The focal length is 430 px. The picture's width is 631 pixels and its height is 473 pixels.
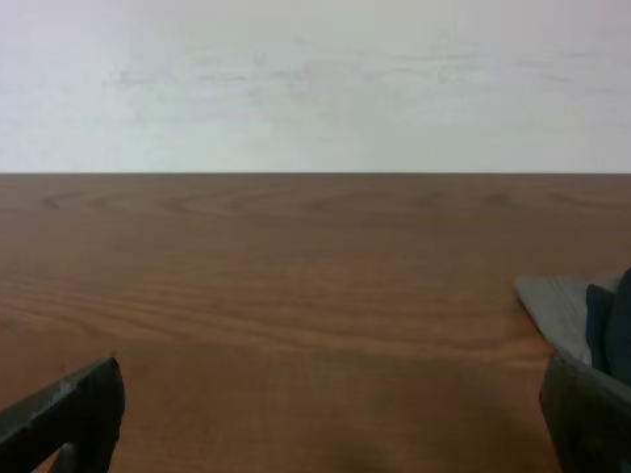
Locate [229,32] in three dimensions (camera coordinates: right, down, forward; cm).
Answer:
(-11.0, -26.2, 54.7)

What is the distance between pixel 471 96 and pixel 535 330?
1.042ft

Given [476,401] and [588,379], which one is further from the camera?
[476,401]

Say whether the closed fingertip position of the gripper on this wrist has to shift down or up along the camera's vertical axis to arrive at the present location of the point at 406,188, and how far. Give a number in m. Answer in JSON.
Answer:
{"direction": "up", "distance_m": 0.097}

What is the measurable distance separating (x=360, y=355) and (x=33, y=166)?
67.8 cm

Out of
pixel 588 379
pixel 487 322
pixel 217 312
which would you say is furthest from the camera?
pixel 217 312

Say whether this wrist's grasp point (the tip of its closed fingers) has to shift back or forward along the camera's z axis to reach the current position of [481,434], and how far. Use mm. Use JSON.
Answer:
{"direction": "forward", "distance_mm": 161}

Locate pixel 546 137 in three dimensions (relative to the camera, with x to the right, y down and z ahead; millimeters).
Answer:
(290, -125, 524)

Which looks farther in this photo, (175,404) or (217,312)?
(217,312)

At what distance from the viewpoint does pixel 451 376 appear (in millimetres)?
294

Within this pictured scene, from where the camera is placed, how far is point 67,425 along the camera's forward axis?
0.260 ft

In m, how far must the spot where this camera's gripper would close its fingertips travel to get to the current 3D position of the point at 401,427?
0.20

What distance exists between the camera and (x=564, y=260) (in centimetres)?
39.2

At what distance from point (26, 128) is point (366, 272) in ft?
2.02

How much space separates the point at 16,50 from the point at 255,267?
517 millimetres

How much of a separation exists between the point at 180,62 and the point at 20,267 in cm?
32.3

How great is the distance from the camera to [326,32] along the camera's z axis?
522 millimetres

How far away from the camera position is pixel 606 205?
471 mm

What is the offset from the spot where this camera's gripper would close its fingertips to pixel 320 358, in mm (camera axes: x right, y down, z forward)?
(1, 57, 226)

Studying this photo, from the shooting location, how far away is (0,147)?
718 millimetres

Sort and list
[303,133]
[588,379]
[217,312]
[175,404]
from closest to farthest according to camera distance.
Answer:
1. [588,379]
2. [175,404]
3. [217,312]
4. [303,133]

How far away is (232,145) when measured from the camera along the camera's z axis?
0.62 metres

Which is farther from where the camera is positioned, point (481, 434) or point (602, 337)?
point (602, 337)

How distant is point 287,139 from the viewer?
0.60 meters

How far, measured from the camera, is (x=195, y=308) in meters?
0.38

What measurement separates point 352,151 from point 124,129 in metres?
0.35

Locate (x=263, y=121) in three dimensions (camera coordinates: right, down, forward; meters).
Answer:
(-0.072, -0.160, 0.595)
